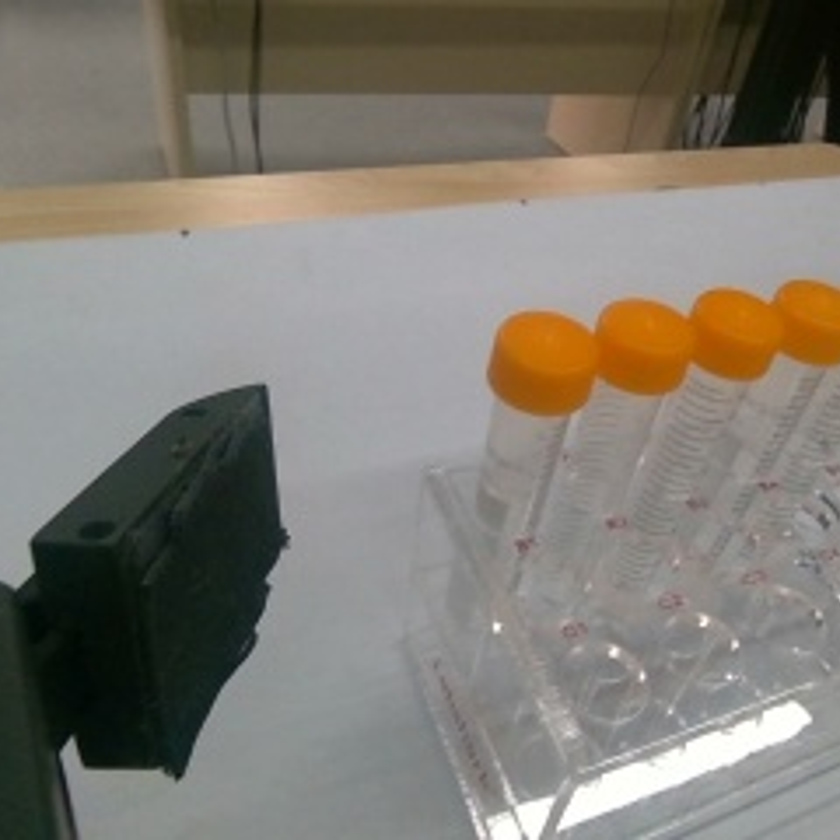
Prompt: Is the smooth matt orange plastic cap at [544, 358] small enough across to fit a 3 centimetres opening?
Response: Yep

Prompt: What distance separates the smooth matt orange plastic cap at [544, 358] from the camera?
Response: It's about 14.5 centimetres away.

